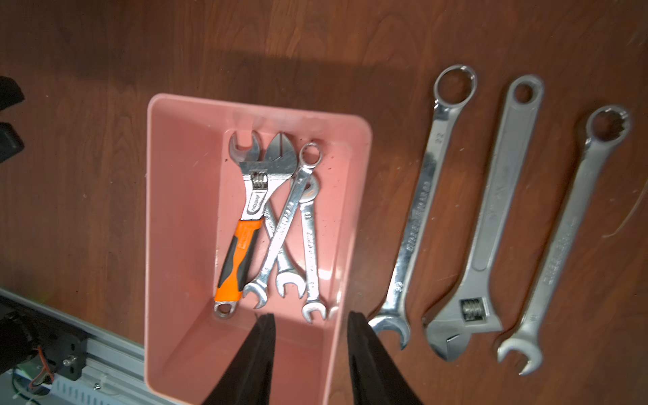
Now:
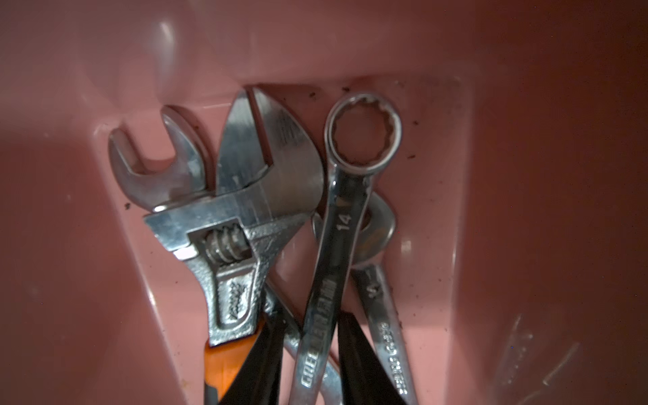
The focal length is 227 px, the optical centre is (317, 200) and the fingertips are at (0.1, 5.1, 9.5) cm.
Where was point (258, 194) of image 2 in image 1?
[275, 164]
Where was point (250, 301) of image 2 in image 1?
[261, 205]
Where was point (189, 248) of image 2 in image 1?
[248, 176]
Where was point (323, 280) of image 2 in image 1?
[288, 203]
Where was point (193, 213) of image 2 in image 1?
[254, 164]
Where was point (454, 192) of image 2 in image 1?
[343, 185]
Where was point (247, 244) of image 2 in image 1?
[267, 181]
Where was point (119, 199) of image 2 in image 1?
[224, 157]
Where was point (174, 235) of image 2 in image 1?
[246, 170]
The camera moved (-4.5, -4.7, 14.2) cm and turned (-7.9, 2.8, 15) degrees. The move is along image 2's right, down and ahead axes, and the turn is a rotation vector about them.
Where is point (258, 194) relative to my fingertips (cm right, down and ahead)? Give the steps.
Match in image 1: (275, 164)
Lens distortion: small, but non-square pixels can throw off triangulation
Depth ≈ 7.9 cm
Right of the camera = (x - centre x) × depth / focal length = (258 - 317) × 7.9 / 227 = -2.1 cm
Down from the camera = (y - centre y) × depth / focal length = (194 - 200) × 7.9 / 227 = -0.2 cm
Offset = (right, down, depth) - fingertips = (-2.1, -0.2, 7.9) - (0.1, 5.1, 9.5) = (-2.2, -5.3, -1.6) cm
Would closing now pinch that exact spot? no
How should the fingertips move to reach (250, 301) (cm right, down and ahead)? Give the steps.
Match in image 1: (261, 205)
Lens distortion: small
Without the rotation = (261, 205) rotated by (7.9, -2.8, -15) degrees = (248, 190)
Parallax in y = 190 - 301 = -111 px
Pixels from centre = 190 - 200 = -10 px
Depth = (focal length × move down - pixels from centre × move ahead) / parallax = (227 × (-4.7) - (-10) × 14.2) / (-111) = (-1066.9 - (-142)) / (-111) = -924.9 / (-111) = 8.3 cm
Right of the camera ≈ -2.4 cm
Down from the camera ≈ 3.5 cm
Offset = (right, down, depth) - fingertips = (-2.4, 3.5, 8.3) - (0.1, 5.1, 9.5) = (-2.5, -1.6, -1.2) cm
Would closing now pinch that exact spot? no
